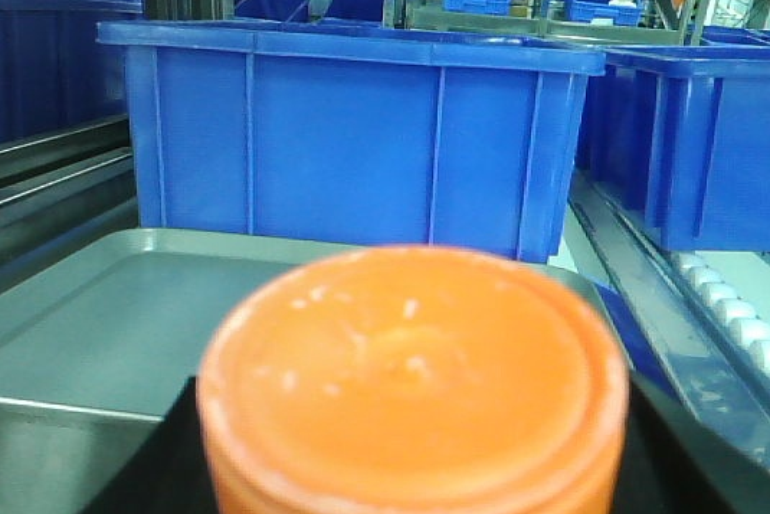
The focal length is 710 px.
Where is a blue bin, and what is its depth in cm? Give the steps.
Location: (426, 136)
Edge pixels: (129, 112), (572, 153)
Apparent size = √((572 - 129)² + (153 - 112)²) = 445 px
Actual size ≈ 32.6 cm
Depth = focal length × actual size / apparent size = 710 × 32.6 / 445 = 52.0 cm
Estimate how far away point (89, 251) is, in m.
0.494
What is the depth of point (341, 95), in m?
0.511
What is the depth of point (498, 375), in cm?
7.9
